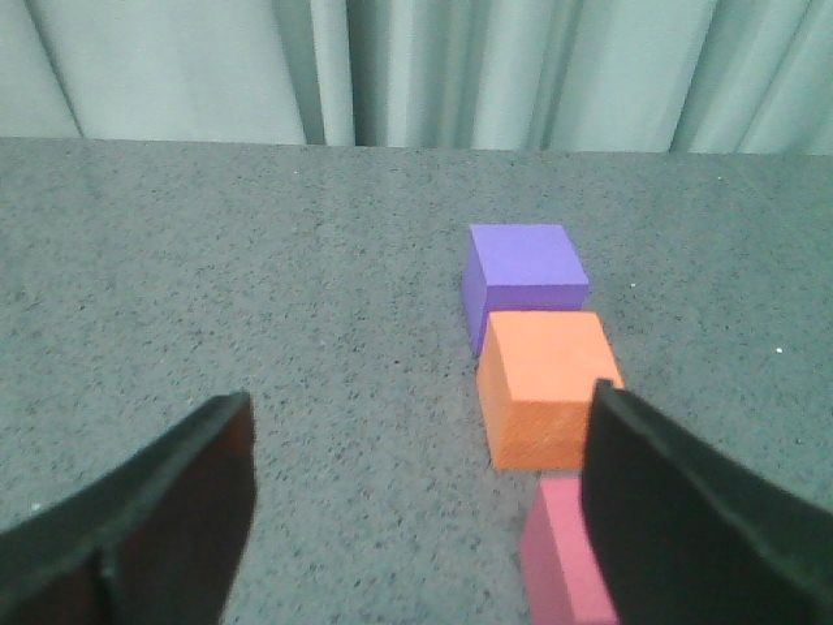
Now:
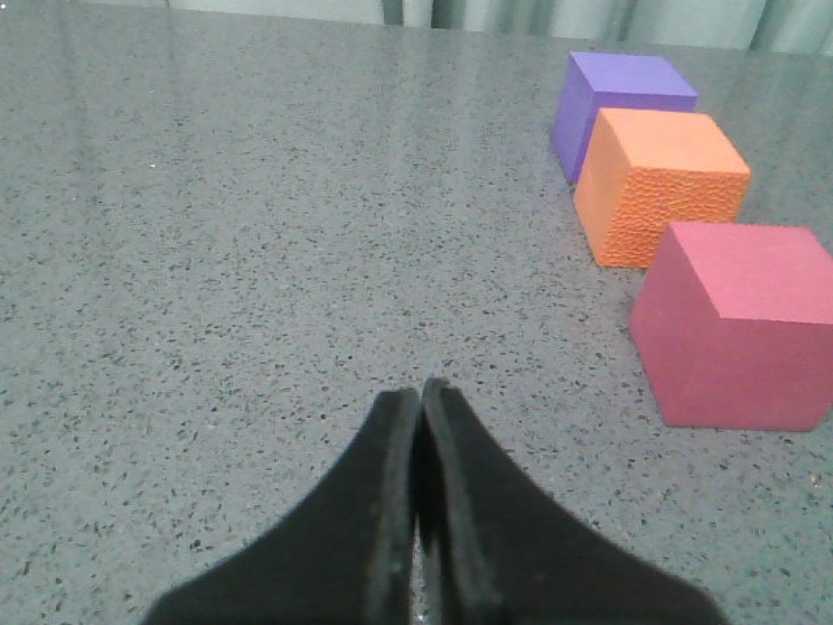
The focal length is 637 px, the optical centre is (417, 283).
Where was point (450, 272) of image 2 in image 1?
[347, 492]
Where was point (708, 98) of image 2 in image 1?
[622, 226]
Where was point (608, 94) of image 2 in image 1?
[500, 288]
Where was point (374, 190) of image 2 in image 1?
[277, 383]
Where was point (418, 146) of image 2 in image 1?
[327, 316]
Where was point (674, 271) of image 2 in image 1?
[545, 538]
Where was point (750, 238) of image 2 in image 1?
hidden
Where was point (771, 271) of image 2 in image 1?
hidden
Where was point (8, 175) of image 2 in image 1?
out of view
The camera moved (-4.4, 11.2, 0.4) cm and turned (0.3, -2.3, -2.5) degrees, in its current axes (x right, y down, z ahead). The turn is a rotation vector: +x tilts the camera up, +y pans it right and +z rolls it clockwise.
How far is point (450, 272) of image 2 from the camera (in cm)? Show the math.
Match in image 1: (347, 492)
Lens distortion: small
Without the rotation = (347, 492) rotated by (-0.3, 2.3, 2.5) degrees = (364, 492)
Parallax in y = 492 - 272 = 220 px
Pixels from centre = 492 - 283 = 209 px
Depth = (focal length * move down - pixels from centre * move ahead) / parallax = (637 * 11.2 - 209 * 0.4) / 220 = (7134.4 - 83.6) / 220 = 7050.8 / 220 = 32.0 cm
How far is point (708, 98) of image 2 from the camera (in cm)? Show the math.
Match in image 1: (622, 226)
Lens distortion: small
Without the rotation = (622, 226) rotated by (-0.3, 2.3, 2.5) degrees = (653, 238)
Parallax in y = 238 - 98 = 140 px
Pixels from centre = 238 - 283 = -45 px
Depth = (focal length * move down - pixels from centre * move ahead) / parallax = (637 * 11.2 - (-45) * 0.4) / 140 = (7134.4 - (-18)) / 140 = 7152.4 / 140 = 51.1 cm
